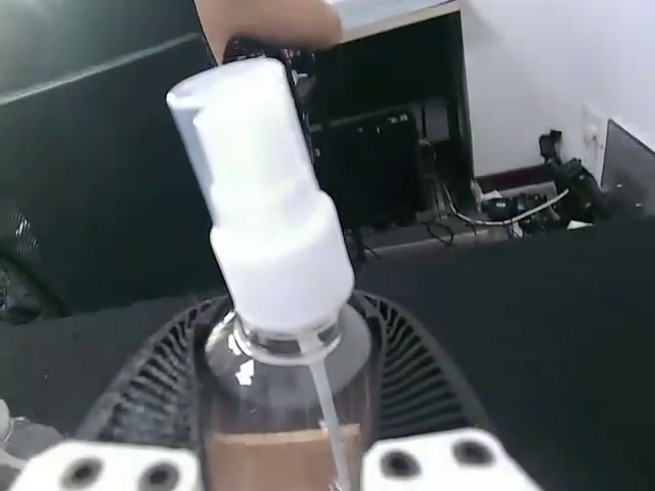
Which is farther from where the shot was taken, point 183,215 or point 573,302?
point 183,215

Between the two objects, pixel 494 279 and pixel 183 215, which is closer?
pixel 494 279

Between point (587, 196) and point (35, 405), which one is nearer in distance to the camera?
point (35, 405)

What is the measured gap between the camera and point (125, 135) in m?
0.604

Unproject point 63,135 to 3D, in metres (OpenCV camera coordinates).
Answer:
(-0.325, -0.134, 0.588)

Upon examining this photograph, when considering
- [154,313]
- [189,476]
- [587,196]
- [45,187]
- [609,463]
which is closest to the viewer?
[189,476]

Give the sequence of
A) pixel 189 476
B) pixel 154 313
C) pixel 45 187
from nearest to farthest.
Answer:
pixel 189 476 < pixel 154 313 < pixel 45 187

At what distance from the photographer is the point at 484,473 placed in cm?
7.5

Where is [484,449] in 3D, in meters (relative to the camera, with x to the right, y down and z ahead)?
(0.027, 0.035, 0.078)

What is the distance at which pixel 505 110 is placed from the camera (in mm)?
1558

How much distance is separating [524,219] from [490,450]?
1.497 metres

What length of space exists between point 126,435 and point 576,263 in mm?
321

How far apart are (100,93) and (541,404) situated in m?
0.571

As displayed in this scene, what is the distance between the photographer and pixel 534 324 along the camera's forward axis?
0.959 feet

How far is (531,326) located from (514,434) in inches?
2.95

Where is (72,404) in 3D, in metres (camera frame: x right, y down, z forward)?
(-0.197, 0.129, 0.368)

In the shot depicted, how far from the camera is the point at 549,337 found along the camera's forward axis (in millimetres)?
282

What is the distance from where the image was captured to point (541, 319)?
294 millimetres

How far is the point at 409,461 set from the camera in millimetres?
77

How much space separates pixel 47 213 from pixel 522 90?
1390 mm

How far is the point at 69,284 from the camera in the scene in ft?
2.428

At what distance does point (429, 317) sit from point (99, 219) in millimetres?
527

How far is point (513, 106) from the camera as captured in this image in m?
1.532
